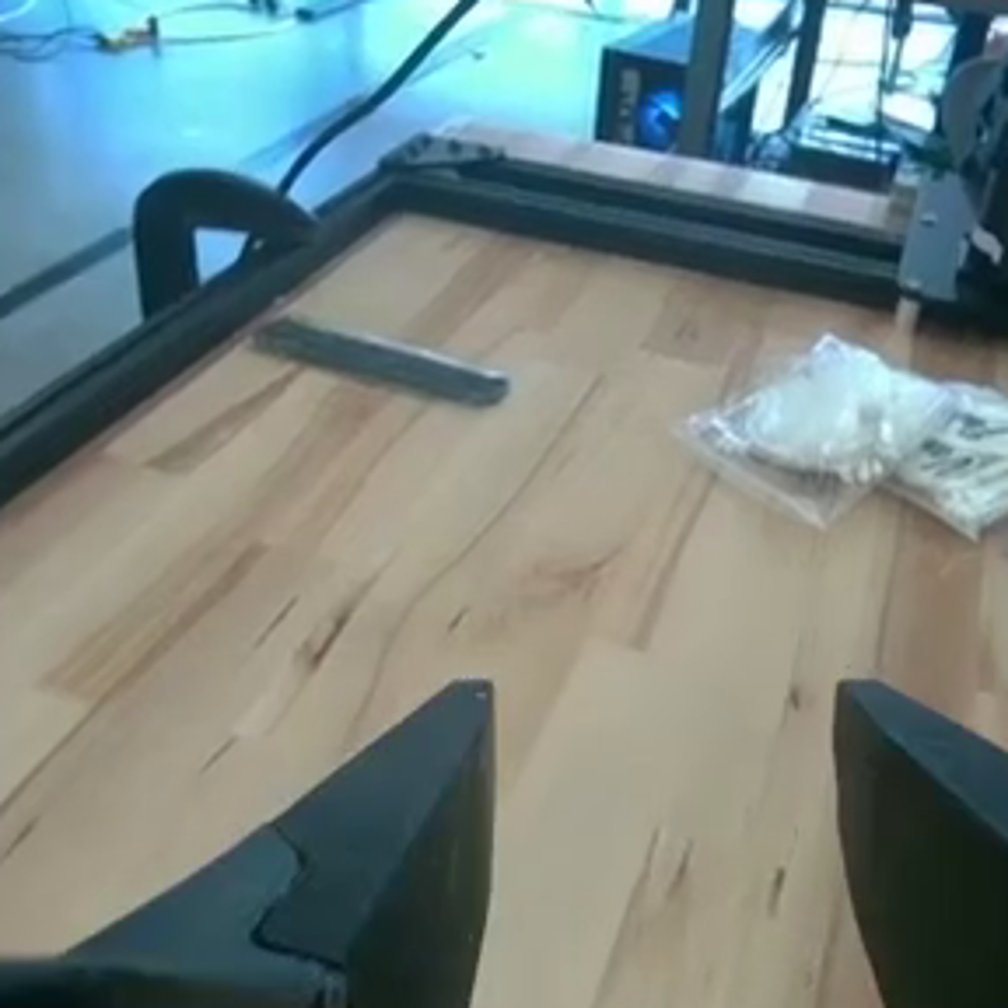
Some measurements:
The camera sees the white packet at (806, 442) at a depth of 47.4 cm.
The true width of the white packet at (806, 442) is 7.8 cm.
